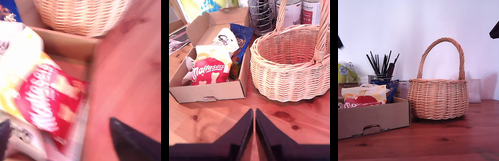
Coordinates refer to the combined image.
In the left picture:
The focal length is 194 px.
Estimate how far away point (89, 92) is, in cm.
30.7
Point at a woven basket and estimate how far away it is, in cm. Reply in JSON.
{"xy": [83, 6], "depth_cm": 29.5}
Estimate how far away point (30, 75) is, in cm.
27.6
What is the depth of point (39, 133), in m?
0.265
